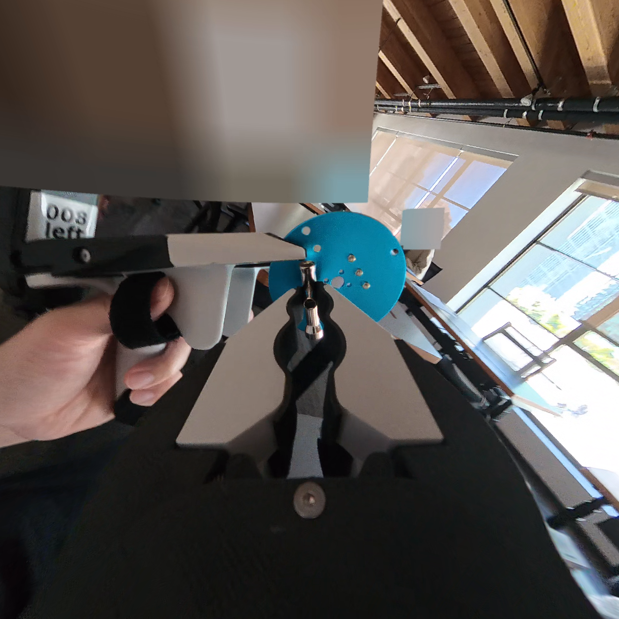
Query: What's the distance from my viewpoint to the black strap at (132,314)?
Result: ~13 cm
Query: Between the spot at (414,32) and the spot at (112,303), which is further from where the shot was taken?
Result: the spot at (414,32)
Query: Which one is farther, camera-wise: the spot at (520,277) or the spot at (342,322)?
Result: the spot at (520,277)
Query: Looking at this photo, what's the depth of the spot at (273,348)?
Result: ~9 cm
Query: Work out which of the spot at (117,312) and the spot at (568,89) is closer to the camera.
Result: the spot at (117,312)
